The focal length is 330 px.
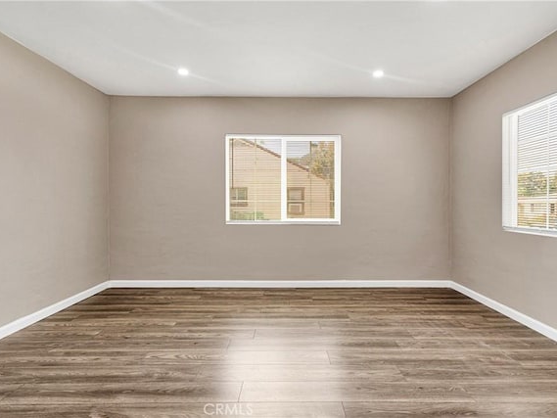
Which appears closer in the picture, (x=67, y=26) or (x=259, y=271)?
(x=67, y=26)

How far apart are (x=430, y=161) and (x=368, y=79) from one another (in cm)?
148

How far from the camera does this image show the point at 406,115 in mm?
4414

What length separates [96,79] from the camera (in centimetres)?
394

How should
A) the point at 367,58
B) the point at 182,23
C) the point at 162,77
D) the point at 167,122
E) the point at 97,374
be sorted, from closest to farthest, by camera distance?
the point at 97,374
the point at 182,23
the point at 367,58
the point at 162,77
the point at 167,122

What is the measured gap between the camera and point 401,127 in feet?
14.5

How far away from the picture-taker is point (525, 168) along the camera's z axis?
319cm

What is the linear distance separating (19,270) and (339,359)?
2882mm

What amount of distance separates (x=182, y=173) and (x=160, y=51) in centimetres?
170

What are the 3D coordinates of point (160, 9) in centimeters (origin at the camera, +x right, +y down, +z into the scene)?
(-87, -147, 247)

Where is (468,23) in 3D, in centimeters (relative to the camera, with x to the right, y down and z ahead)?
(151, -148, 258)

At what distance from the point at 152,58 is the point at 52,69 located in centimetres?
110

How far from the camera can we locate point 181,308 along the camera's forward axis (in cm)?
361

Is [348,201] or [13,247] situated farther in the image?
[348,201]

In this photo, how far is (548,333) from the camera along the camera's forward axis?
8.89ft

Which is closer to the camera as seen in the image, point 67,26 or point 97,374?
point 97,374

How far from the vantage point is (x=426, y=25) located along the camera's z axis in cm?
263

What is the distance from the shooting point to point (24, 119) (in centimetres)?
311

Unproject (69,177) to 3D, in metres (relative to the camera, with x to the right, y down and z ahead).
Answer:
(-2.31, -0.35, 3.75)

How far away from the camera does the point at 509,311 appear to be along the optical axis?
322 cm

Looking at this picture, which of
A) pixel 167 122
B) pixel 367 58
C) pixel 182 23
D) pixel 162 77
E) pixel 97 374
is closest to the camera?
pixel 97 374

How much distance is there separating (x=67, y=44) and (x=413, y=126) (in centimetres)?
399

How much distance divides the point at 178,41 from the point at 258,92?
1.46 metres
